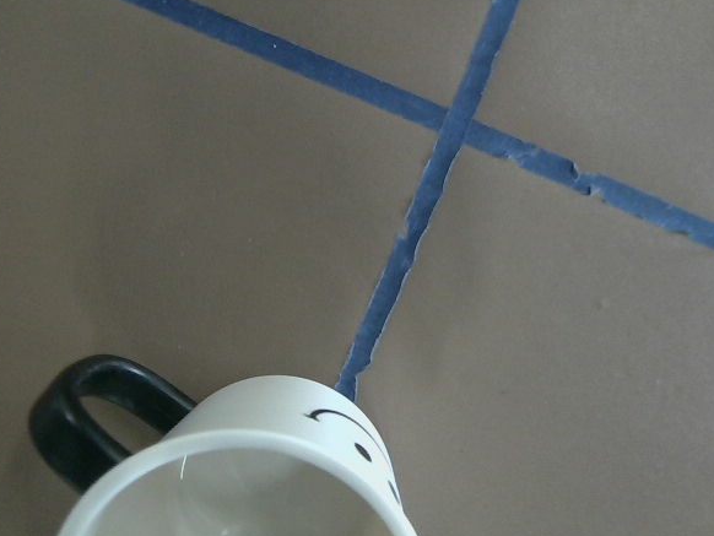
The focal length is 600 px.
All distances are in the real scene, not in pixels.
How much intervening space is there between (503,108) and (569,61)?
1.26 inches

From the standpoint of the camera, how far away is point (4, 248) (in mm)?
242

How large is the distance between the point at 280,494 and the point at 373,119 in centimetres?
15.0

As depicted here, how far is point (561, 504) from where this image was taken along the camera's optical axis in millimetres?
237

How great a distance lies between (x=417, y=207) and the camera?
235 millimetres

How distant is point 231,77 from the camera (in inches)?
9.31

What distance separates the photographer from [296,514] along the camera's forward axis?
0.770ft

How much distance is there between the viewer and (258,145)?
0.237 meters

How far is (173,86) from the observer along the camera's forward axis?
237mm

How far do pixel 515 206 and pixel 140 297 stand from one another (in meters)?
0.151

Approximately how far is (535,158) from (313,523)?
0.167m

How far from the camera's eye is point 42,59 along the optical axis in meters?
0.239

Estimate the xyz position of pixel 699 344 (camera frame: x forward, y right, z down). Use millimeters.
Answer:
(232, 139, 31)

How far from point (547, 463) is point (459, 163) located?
125 millimetres

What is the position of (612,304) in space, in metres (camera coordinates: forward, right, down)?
(0.233, 0.103, 0.015)

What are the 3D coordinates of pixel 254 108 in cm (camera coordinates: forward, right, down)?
(23.6, -3.9, -6.2)

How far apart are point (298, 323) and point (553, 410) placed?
10.8 cm

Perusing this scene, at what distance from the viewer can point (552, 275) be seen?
234 millimetres
